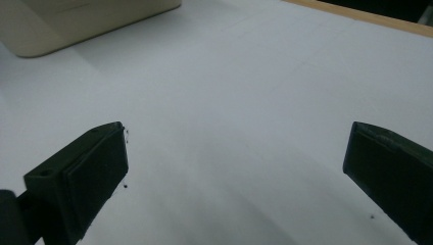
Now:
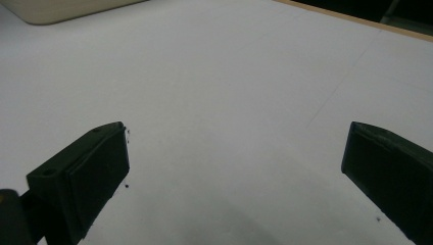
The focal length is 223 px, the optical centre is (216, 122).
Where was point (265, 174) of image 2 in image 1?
out of view
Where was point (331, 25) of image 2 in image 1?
[391, 41]
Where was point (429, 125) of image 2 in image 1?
out of view
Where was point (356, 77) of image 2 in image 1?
out of view
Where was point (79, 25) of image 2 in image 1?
[76, 55]
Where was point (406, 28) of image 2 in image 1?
out of view
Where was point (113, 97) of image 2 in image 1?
hidden
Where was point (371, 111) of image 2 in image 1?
out of view
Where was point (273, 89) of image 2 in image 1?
[326, 163]
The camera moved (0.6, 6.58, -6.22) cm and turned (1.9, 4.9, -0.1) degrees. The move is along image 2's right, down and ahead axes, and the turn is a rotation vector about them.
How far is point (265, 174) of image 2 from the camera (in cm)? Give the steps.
In image 1: out of view, so can't triangulate
Depth by eye: about 14.9 cm
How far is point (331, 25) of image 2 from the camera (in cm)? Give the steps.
In image 1: (391, 41)
Lens distortion: small
Corrected for the turn = (391, 41) rotated by (-1.9, -4.9, 0.1) degrees = (361, 54)
Parallax in x = 361 - 331 = 30 px
Pixels from centre = 361 - 216 = 145 px
Depth = (focal length * move right - pixels from centre * move ahead) / parallax = (223 * 0.6 - 145 * (-6.22)) / 30 = (133.8 - (-901.9)) / 30 = 1035.7 / 30 = 34.5 cm
